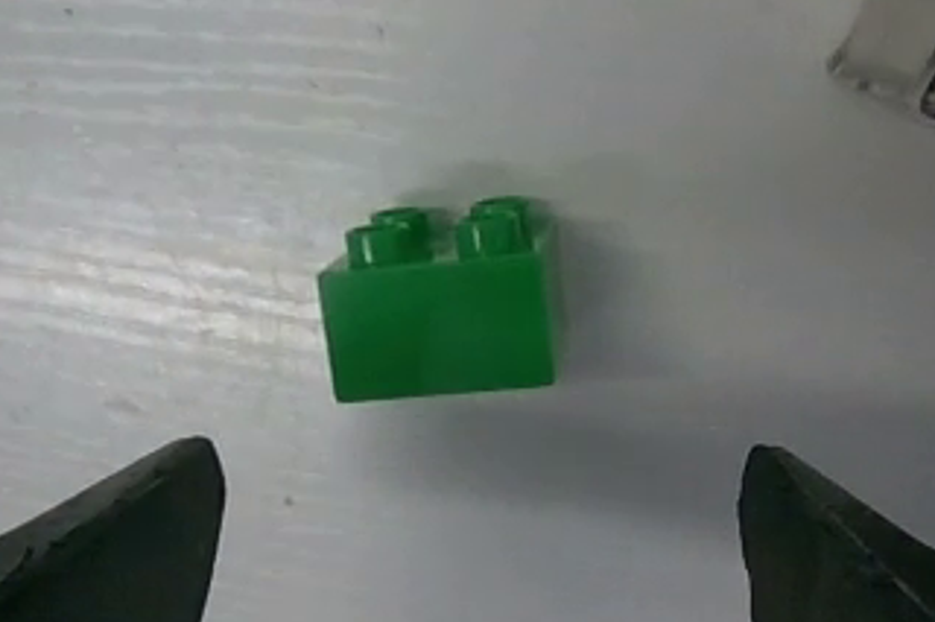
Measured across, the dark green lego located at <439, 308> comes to 0.034 m.
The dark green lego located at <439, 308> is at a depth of 0.163 m.
